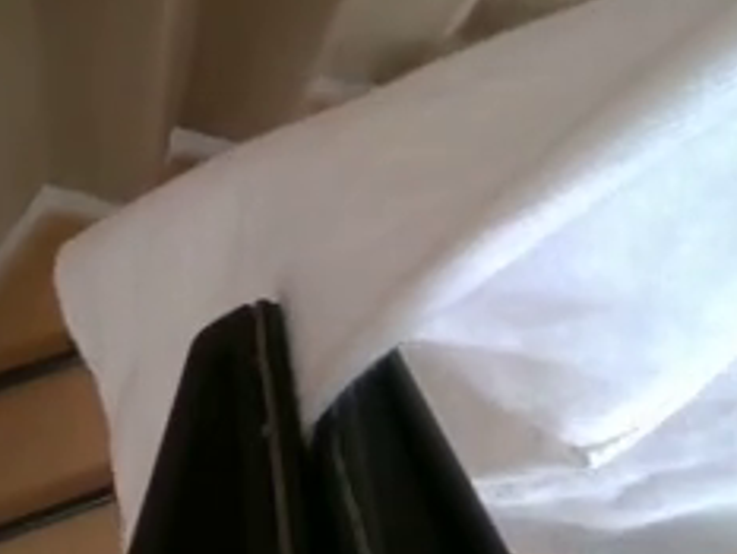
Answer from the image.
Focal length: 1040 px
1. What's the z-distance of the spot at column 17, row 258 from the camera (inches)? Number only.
47.8
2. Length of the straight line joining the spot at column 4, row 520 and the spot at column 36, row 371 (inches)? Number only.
7.0
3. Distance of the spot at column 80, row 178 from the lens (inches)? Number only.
46.0
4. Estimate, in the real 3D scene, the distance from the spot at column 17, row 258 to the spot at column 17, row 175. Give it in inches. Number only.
6.6
